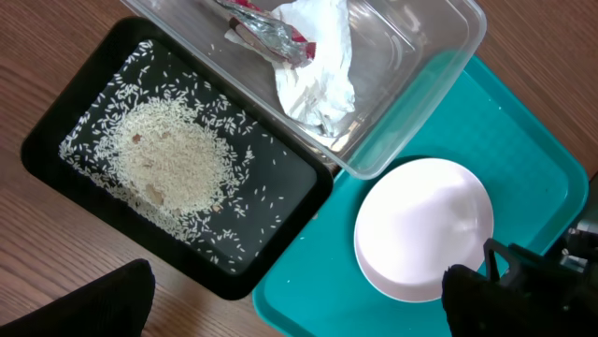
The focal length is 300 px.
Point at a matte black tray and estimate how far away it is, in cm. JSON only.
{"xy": [300, 172], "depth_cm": 36.5}
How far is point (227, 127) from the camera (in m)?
0.345
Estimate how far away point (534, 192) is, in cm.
41.4
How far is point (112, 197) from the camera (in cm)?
33.9
